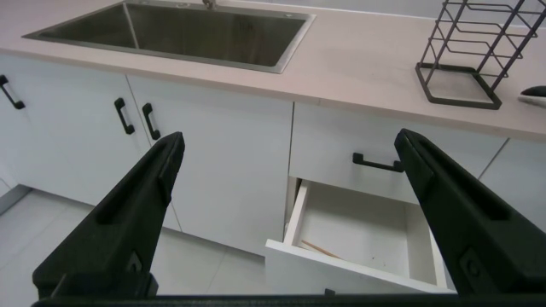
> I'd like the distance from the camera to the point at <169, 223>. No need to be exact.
100 cm.
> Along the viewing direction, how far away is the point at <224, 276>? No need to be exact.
Estimated at 101 cm.
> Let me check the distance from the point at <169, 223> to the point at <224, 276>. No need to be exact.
They're about 28 cm apart.
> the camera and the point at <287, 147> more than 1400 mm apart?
no
